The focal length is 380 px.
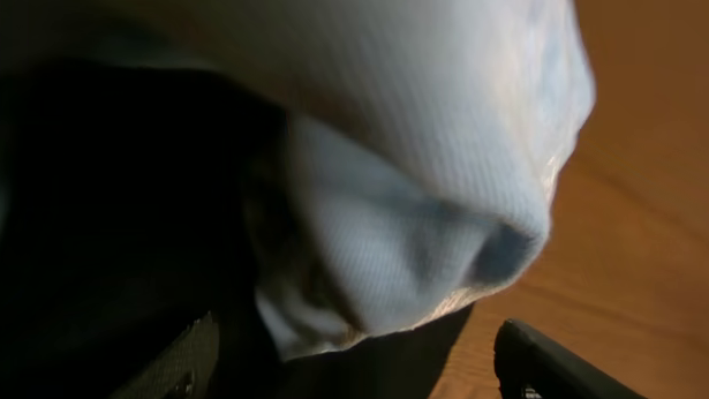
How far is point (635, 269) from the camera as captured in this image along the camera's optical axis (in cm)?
46.3

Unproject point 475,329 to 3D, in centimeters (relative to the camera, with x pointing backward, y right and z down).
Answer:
(-29.3, 9.5, 10.2)

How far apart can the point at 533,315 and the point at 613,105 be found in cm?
22.6

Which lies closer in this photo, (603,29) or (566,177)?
(603,29)

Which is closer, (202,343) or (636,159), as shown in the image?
(202,343)

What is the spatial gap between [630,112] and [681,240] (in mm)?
310

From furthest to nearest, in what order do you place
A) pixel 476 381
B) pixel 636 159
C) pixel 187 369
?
pixel 636 159 > pixel 476 381 > pixel 187 369

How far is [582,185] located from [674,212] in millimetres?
179

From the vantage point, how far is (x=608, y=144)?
0.396 meters

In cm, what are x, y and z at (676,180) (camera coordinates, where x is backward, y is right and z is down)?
(-43.0, 37.9, -2.2)

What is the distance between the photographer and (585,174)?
436mm

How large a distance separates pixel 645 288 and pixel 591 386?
52.8cm

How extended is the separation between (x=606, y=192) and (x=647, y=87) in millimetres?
135

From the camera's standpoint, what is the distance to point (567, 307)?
0.367 metres

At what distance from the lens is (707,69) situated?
398mm

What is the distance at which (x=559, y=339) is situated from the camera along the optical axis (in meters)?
0.349

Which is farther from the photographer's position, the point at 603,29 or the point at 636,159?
the point at 636,159

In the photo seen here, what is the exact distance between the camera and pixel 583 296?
0.386 metres

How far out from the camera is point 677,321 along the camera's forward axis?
49.4 centimetres

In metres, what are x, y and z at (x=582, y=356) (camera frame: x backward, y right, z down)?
(-0.362, 0.225, 0.155)

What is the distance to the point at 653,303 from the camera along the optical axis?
1.535 ft

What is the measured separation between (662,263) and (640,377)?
0.596 feet

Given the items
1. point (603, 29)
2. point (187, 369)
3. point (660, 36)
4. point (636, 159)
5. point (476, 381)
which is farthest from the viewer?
point (636, 159)
